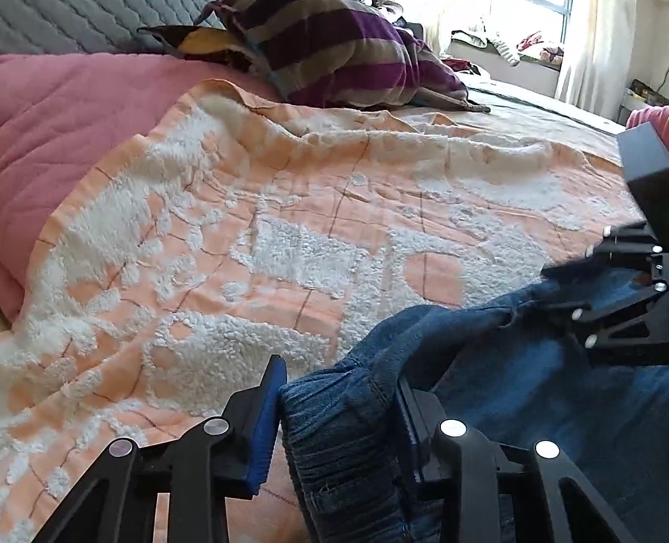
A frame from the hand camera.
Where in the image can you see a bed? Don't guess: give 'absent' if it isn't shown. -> (522,112)
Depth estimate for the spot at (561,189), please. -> 37.2 centimetres
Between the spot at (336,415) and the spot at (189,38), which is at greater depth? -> the spot at (189,38)
